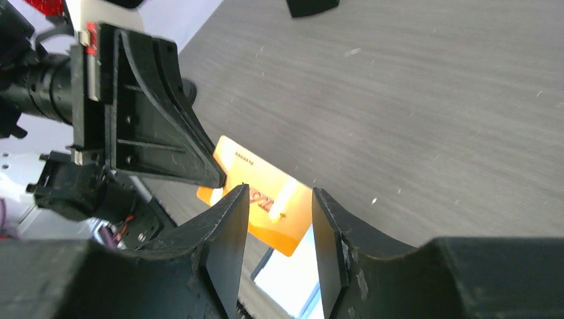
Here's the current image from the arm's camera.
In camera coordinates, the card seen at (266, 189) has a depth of 0.195 m.
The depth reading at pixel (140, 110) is 0.206 m.
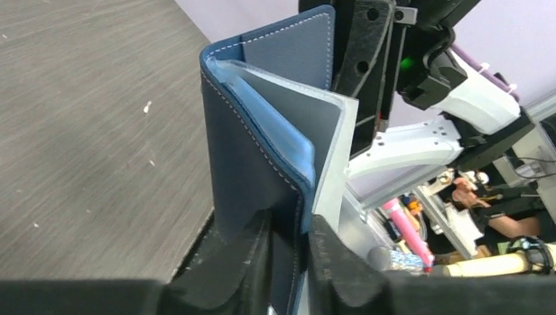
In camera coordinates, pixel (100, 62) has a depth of 0.496 m.
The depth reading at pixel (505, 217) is 1.345 m.
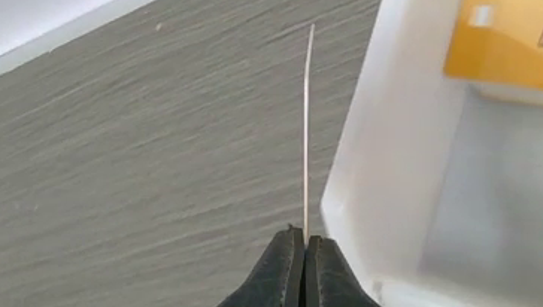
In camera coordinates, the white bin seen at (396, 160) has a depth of 0.243 m.
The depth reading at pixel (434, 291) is 0.241 m.
